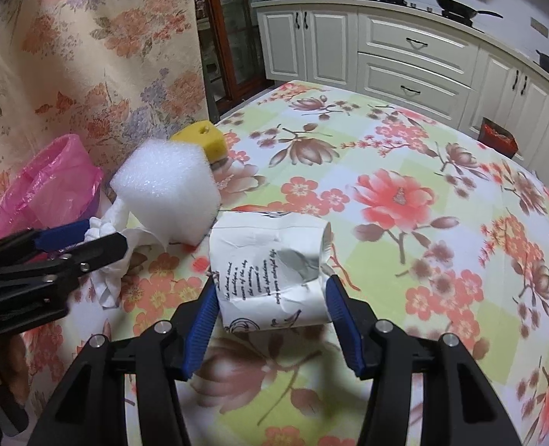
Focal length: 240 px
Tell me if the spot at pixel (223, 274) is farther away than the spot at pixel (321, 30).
no

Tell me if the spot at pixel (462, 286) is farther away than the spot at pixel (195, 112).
no

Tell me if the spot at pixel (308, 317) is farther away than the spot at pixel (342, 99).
no

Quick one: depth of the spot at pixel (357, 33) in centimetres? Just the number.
102.2

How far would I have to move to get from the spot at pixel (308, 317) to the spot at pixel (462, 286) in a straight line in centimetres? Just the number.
12.9

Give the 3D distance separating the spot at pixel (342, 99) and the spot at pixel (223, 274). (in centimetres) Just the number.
31.6

